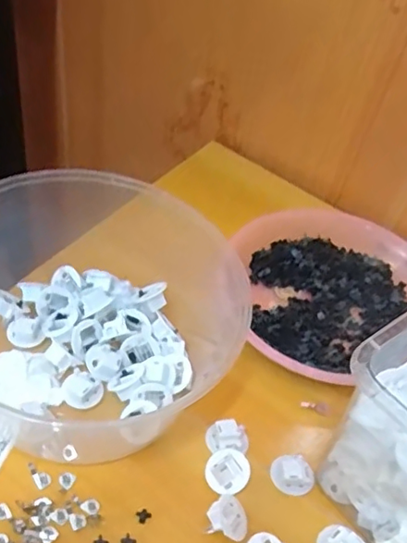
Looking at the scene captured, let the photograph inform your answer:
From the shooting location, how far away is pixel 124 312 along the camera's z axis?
470mm

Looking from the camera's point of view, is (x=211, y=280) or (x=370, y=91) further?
(x=370, y=91)

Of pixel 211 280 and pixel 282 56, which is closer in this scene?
pixel 211 280

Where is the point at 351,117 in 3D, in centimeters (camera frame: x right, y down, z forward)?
(13.4, -13.4, 62.6)

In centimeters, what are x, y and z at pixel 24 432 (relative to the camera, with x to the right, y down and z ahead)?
(-13.2, 11.9, 39.3)

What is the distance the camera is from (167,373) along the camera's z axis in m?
0.441

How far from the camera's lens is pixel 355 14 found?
573 mm

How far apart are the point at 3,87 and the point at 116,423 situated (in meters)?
0.494

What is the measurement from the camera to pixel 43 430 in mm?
395

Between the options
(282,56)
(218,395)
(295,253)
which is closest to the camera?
(218,395)

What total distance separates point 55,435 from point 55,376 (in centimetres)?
5.8

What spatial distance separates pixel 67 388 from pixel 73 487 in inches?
3.18

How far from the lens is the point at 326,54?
2.027 ft

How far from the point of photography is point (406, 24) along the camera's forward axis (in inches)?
21.86

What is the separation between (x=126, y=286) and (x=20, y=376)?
0.119 metres

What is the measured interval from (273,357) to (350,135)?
0.883 ft

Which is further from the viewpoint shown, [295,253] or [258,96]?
[258,96]

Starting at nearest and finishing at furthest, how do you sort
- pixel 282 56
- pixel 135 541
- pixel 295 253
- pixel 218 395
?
pixel 135 541 → pixel 218 395 → pixel 295 253 → pixel 282 56

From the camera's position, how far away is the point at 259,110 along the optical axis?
678 millimetres

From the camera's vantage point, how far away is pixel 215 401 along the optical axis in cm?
46.7

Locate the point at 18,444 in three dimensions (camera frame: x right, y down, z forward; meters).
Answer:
(-0.137, 0.128, 0.391)

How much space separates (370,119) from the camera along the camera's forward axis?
0.613 meters

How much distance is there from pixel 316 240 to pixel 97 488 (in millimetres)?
319
